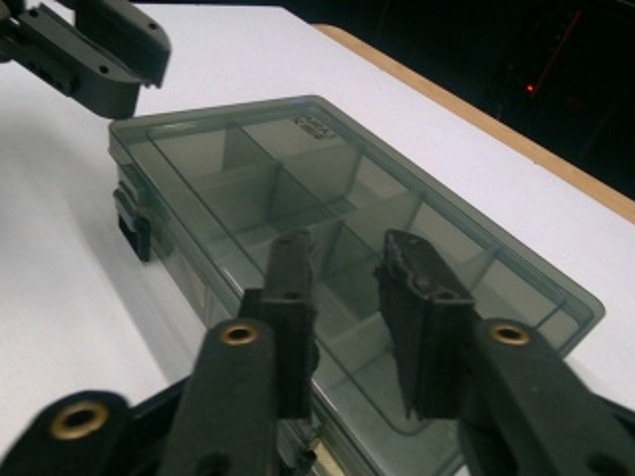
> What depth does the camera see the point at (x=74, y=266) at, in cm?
Approx. 19.2 cm
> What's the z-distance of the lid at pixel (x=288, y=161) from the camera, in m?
Approx. 0.221 m
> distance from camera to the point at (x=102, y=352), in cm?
Approx. 16.5 cm
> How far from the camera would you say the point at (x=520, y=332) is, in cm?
Approx. 7.2 cm
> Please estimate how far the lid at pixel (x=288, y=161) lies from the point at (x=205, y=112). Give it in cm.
Approx. 5.4 cm
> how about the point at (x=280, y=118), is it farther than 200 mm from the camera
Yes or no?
Yes
